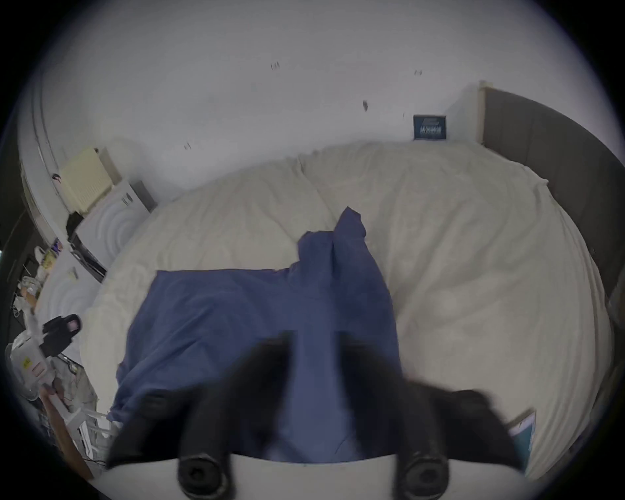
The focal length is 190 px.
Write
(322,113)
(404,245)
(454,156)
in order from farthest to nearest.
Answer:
(322,113), (454,156), (404,245)

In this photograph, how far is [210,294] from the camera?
307mm

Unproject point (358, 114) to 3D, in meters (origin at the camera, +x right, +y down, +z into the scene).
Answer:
(0.197, -0.589, 0.660)

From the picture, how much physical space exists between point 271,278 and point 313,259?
78 millimetres

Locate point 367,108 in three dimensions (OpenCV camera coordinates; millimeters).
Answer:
(234, -607, 636)

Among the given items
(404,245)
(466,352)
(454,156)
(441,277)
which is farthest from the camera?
(454,156)

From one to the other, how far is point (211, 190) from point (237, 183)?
143 mm

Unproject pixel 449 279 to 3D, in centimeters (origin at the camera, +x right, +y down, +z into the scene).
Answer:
(19.8, 4.3, 22.1)

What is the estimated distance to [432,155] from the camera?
0.456m

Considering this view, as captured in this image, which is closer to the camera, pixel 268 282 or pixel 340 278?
pixel 340 278

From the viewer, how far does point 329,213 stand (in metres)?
0.380

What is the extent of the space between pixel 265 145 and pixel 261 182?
0.393m

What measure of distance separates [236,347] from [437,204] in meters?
0.431

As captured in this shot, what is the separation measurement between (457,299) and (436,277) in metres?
0.044

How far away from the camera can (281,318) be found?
0.758ft

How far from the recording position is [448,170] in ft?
1.264

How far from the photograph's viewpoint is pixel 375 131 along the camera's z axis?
0.706m

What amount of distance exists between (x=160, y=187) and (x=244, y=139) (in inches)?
33.20

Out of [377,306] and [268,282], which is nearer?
[377,306]

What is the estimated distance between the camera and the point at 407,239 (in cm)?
28.4

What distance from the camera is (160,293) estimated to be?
0.348 metres

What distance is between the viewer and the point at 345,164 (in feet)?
1.675

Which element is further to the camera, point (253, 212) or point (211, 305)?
point (253, 212)
